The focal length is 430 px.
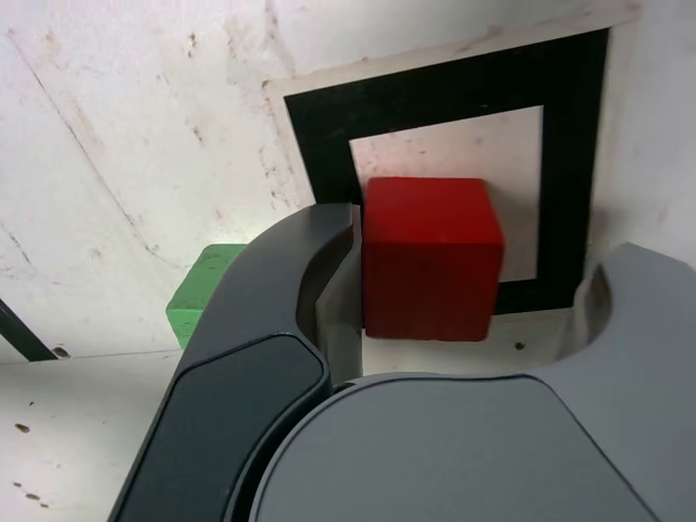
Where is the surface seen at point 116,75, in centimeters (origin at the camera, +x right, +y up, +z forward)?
(-7.4, 6.1, 13.8)

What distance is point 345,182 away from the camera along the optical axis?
15.3 centimetres

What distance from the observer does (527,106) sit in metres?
0.131

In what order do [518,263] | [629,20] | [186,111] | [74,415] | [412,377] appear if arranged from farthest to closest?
[74,415]
[518,263]
[186,111]
[629,20]
[412,377]

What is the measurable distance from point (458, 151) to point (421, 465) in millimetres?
113

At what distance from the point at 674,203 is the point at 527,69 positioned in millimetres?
73

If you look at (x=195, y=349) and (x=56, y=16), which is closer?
(x=195, y=349)

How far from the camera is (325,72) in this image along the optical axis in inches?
5.15

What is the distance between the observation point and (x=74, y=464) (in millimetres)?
317

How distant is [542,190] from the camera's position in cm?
14.7

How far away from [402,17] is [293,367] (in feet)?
0.338

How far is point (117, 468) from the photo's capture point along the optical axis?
31.3cm

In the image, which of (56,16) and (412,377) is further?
(56,16)

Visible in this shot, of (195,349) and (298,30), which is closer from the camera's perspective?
(195,349)

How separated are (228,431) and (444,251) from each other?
74mm

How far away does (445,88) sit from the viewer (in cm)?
13.0

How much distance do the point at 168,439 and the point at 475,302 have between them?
0.089 metres

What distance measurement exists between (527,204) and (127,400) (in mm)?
246

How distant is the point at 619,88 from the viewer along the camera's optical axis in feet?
0.410

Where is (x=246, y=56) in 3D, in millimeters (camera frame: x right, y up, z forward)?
(-30, 63, 130)

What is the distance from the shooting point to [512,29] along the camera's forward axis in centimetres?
11.9

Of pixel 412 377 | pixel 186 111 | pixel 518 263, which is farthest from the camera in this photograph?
pixel 518 263

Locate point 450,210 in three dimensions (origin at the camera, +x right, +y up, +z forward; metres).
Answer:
(0.032, 0.015, 0.128)
